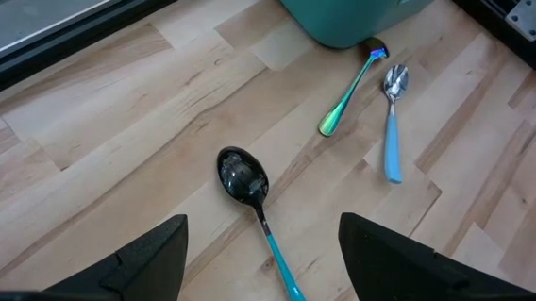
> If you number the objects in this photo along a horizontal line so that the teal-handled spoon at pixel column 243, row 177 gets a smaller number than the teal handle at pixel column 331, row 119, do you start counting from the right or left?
left
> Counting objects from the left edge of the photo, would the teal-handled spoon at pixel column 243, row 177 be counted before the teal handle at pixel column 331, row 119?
yes
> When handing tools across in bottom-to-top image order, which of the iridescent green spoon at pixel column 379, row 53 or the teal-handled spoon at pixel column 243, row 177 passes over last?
the iridescent green spoon
